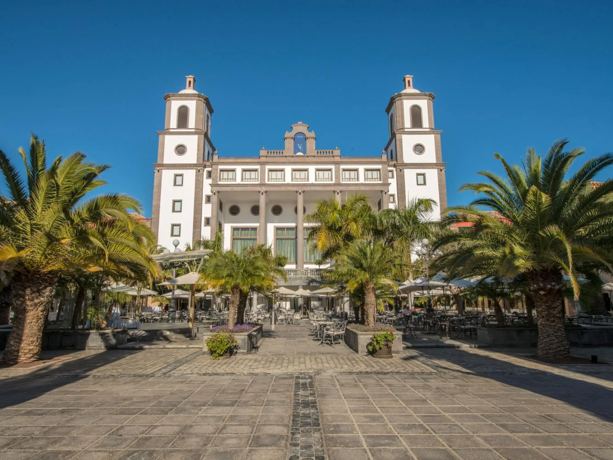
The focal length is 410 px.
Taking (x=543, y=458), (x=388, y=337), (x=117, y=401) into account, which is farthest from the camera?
(x=388, y=337)

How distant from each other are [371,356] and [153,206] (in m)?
33.1

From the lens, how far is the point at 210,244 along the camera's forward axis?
92.6 feet

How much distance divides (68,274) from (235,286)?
16.0 feet

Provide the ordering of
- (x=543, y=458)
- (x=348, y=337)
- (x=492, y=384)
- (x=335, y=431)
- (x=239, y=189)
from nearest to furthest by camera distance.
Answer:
1. (x=543, y=458)
2. (x=335, y=431)
3. (x=492, y=384)
4. (x=348, y=337)
5. (x=239, y=189)

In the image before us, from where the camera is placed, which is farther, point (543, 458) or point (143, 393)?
point (143, 393)

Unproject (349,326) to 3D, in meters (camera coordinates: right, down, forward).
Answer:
(1.43, 3.24, 13.60)

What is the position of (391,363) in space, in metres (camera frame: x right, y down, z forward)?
(2.03, 3.19, 9.72)

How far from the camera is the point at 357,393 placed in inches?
258

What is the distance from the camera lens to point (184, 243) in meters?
37.8

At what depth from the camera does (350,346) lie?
1287cm

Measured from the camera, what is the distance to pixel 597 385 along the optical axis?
23.1ft

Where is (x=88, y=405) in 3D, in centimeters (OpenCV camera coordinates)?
(-310, 249, 571)

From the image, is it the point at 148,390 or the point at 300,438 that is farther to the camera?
the point at 148,390

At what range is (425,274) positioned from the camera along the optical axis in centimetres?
1841

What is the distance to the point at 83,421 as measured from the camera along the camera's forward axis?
16.2ft

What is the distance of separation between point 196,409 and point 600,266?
11026 millimetres

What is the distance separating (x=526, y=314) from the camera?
1985 cm

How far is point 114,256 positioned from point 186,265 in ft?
31.1

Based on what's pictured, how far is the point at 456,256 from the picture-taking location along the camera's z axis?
11.4m

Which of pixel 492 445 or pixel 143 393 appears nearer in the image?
pixel 492 445

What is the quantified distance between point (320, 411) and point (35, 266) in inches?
302

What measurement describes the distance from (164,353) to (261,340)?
4208 millimetres
